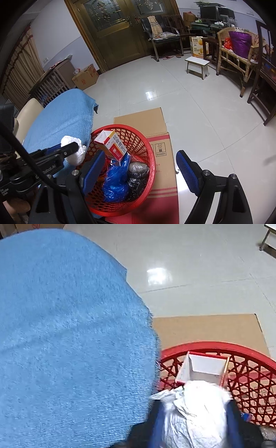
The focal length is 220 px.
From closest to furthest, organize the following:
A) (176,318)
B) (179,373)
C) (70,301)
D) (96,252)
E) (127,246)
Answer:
(179,373), (70,301), (96,252), (176,318), (127,246)

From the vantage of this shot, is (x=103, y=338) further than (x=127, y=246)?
No

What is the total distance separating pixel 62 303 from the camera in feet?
0.822

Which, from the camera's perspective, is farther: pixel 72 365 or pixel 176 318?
pixel 176 318

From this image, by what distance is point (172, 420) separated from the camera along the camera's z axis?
0.332 ft

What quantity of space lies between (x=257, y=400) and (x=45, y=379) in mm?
245

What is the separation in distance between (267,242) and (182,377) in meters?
1.460

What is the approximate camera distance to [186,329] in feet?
1.315

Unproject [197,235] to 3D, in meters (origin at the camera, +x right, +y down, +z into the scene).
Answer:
(0.400, -0.759, 1.450)

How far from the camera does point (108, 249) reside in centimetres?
148.8

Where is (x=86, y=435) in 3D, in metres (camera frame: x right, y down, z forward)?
(-0.044, 0.075, 0.154)

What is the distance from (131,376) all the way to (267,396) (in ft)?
0.571

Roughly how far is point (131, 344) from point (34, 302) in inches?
6.26

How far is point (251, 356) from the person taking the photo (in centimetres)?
22.2

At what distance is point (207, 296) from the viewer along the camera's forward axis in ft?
3.470

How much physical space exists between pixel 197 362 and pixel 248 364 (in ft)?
0.236

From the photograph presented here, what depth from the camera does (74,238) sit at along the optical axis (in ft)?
1.175

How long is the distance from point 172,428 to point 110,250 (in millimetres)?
1542

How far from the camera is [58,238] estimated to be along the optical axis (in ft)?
1.231

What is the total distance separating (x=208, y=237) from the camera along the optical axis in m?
1.423

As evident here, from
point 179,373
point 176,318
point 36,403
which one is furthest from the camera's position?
point 176,318

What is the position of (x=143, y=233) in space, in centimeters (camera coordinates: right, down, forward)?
(0.9, -79.8, 156.2)

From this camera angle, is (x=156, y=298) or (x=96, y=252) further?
(x=156, y=298)
